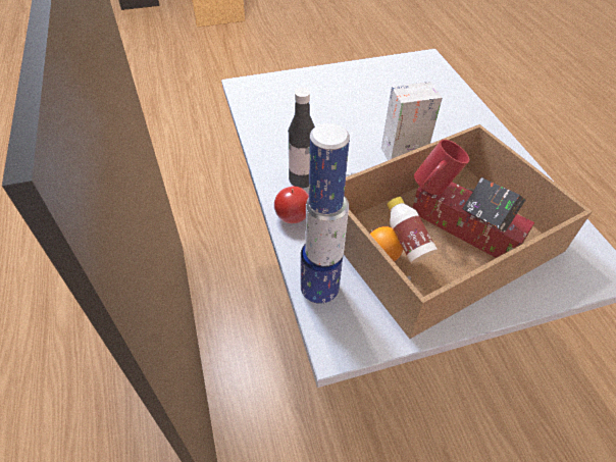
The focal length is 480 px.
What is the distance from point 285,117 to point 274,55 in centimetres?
169.2

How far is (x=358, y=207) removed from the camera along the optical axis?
40.24 inches

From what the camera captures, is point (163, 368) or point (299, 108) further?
point (299, 108)

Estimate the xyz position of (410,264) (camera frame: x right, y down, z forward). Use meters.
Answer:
(0.202, 0.066, 0.951)

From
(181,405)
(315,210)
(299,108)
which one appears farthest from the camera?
(299,108)

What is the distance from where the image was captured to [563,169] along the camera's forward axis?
2.184m

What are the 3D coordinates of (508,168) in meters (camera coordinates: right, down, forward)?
(0.426, -0.132, 1.022)

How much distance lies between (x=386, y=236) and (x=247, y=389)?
84.2 centimetres

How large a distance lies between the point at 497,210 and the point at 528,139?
1.667 m

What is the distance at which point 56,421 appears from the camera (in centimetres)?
143.3

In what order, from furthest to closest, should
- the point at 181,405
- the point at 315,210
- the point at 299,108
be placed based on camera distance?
the point at 299,108 → the point at 181,405 → the point at 315,210

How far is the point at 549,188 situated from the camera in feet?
3.107

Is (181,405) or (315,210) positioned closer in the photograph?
(315,210)

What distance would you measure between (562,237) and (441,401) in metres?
0.782

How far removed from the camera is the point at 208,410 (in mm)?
1434

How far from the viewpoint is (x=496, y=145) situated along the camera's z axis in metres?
1.027

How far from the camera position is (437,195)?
3.207ft

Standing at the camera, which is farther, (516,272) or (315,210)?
(516,272)

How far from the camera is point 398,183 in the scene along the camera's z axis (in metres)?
1.036

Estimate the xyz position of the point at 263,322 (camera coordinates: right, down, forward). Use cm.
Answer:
(-15.2, 31.5, 165.6)

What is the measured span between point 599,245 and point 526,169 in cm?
22.0

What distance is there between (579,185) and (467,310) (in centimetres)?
156.8

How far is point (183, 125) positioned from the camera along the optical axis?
7.705 feet
